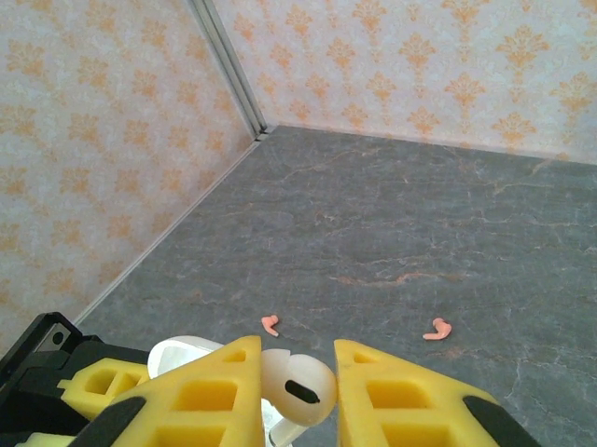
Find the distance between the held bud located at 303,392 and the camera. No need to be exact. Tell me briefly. The camera is 8 centimetres from the held bud located at 303,392.
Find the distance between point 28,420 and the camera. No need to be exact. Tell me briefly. The camera is 15 centimetres from point 28,420.
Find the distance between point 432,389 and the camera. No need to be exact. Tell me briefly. The camera is 7 centimetres from point 432,389.
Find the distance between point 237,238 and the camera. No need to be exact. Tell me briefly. The camera is 64 centimetres from point 237,238.
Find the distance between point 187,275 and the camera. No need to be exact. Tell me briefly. The camera is 61 centimetres from point 187,275.
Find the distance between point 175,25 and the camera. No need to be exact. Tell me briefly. The camera is 71 centimetres from point 175,25.
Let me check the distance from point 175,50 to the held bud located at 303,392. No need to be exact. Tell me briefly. I'd say 79 centimetres.
